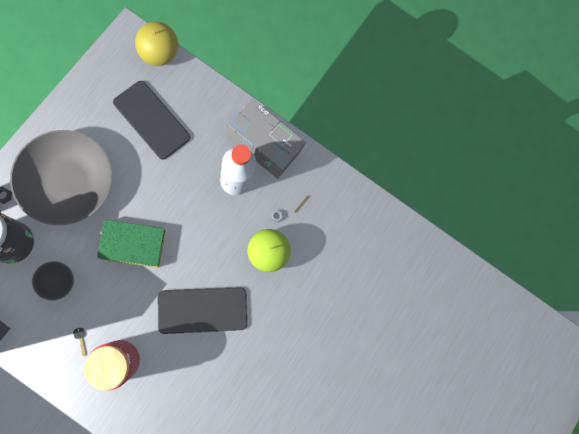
Prompt: Could you check which is nearer to the camera, the phone near x=202, y=310 or the surface at x=52, y=18?
Response: the phone near x=202, y=310

Prompt: Say which is nearer to the lens: the sponge near x=131, y=243 or the surface at x=96, y=353.
Response: the surface at x=96, y=353

Prompt: The surface at x=470, y=393 is less than 40 centimetres from camera, true?
Response: no

Prompt: Looking at this photo, is the surface at x=320, y=87 or the surface at x=271, y=151 farther from where the picture was taken?
Response: the surface at x=320, y=87

Prompt: What's the camera depth reading for the surface at x=51, y=133 (centimeters)? Round it. Write numbers in words.
Response: eighty-nine centimetres

